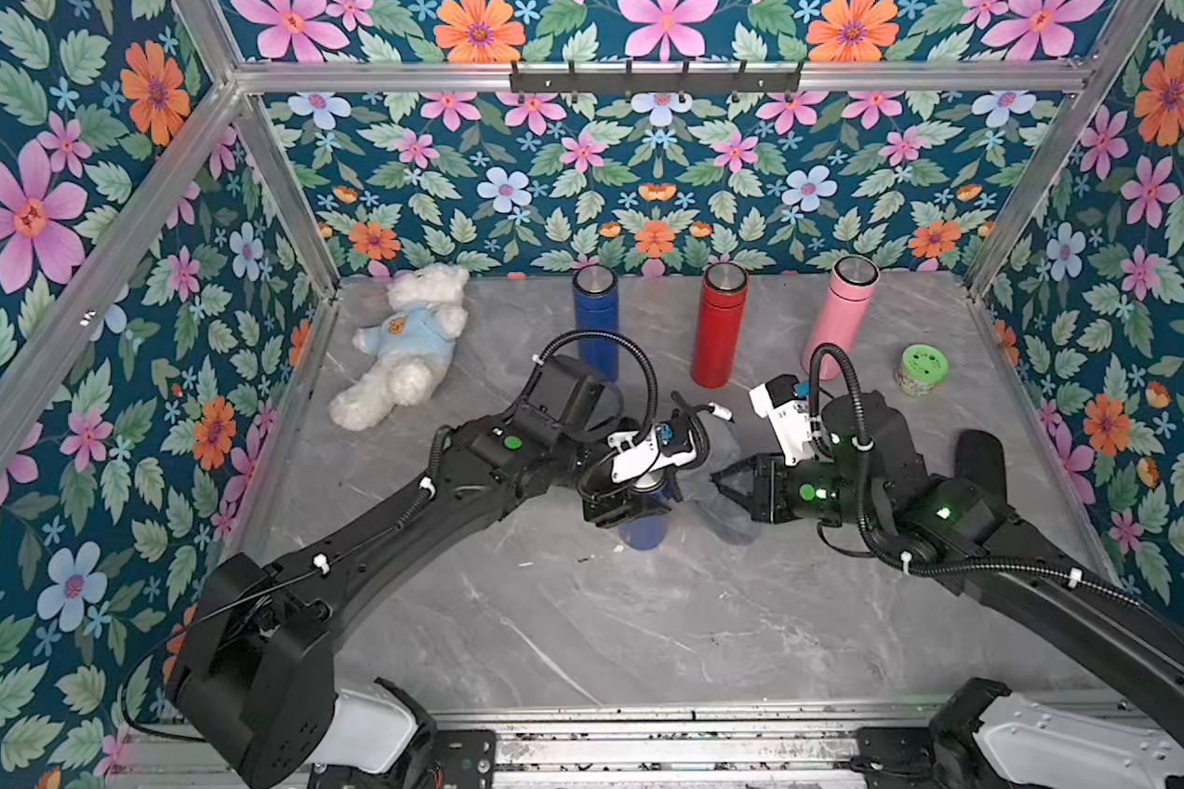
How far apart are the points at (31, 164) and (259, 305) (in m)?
0.435
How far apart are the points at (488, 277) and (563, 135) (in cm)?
32.8
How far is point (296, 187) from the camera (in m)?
1.106
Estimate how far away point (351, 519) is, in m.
0.948
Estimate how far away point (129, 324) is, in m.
0.789
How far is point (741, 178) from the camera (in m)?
1.111
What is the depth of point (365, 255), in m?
1.223
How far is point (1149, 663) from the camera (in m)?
0.446
